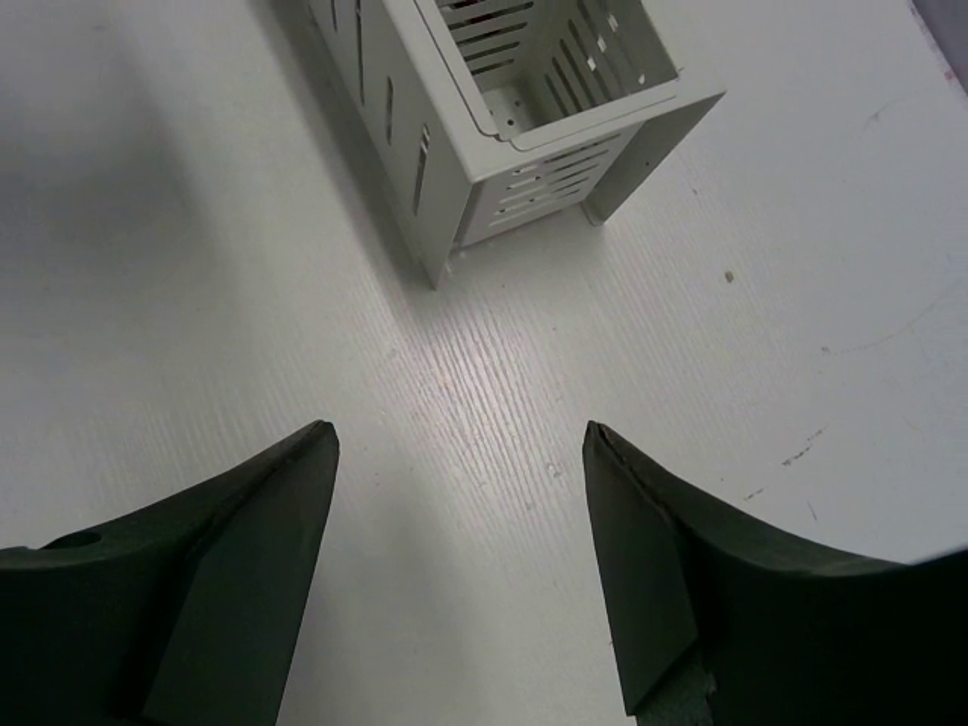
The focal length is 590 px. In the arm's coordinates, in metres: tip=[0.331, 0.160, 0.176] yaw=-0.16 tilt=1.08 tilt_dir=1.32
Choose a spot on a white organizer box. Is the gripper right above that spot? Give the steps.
White organizer box: at (508, 112)
Spot straight below the gripper: (416, 461)
Offset right in the picture ≈ 0.041 m
Offset up in the picture ≈ 0.184 m
Picture right, in the arm's axes = (cos(yaw), sin(yaw)) = (cos(-0.16), sin(-0.16)) = (0.987, -0.159)
Picture up, in the arm's axes = (-sin(yaw), cos(yaw)) = (0.159, 0.987)
Move = offset right × picture right + offset up × picture up = 0.041 × (0.987, -0.159) + 0.184 × (0.159, 0.987) = (0.070, 0.175) m
New position = tip + move = (0.331, 0.160) + (0.070, 0.175) = (0.401, 0.335) m
Distance to move = √(0.070² + 0.175²) = 0.188 m
Lined up (within 0.02 m)? 0.188 ≥ 0.02, so no
